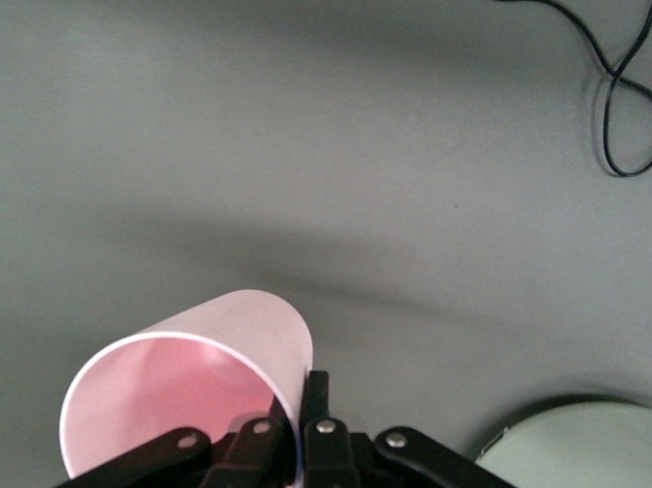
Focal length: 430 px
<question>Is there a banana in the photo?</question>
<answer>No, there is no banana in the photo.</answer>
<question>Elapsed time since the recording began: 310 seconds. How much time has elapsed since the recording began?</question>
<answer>The elapsed time since the recording began is 310 seconds.</answer>
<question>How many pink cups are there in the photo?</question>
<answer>There is one pink cup in the photo.</answer>
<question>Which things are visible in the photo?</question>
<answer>A pink cup, a black gripper, a black cable and a pale rounded object are visible on a grey surface.</answer>
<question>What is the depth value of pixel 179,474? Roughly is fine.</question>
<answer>approximately 10 centimeters</answer>
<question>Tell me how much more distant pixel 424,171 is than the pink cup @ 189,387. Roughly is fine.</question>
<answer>approximately 14 centimeters</answer>
